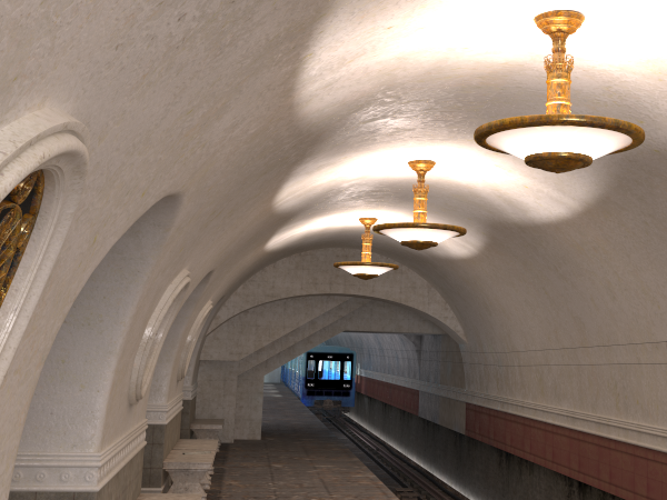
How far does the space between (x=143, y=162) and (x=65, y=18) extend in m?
1.96

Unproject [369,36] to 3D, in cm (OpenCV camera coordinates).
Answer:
(20, -119, 545)

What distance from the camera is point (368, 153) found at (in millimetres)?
9767

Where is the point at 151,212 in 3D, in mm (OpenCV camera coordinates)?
(-1134, -239, 6325)

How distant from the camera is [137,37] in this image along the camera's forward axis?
3.06 meters

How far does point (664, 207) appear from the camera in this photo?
341 inches

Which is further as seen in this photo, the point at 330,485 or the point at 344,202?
the point at 330,485

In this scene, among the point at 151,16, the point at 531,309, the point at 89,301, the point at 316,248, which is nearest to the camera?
the point at 151,16

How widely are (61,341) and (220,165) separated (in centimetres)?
183

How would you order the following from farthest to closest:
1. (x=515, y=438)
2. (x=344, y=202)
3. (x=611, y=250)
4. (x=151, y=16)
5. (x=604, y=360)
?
(x=515, y=438), (x=344, y=202), (x=604, y=360), (x=611, y=250), (x=151, y=16)

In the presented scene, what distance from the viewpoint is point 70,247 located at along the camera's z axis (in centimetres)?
406

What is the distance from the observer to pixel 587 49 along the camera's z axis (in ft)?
20.8

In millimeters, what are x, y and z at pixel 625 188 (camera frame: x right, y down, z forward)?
(2702, -566, 8927)

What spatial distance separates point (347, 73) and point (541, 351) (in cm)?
985

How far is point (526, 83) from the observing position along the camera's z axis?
7.28m

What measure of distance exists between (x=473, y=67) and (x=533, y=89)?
30.2 inches

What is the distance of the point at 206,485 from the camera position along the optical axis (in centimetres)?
1428

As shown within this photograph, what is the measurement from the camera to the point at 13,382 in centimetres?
405

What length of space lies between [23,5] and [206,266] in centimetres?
842

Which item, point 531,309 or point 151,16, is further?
point 531,309

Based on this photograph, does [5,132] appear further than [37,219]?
No

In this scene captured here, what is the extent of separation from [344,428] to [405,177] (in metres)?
27.8

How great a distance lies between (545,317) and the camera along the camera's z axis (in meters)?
14.3
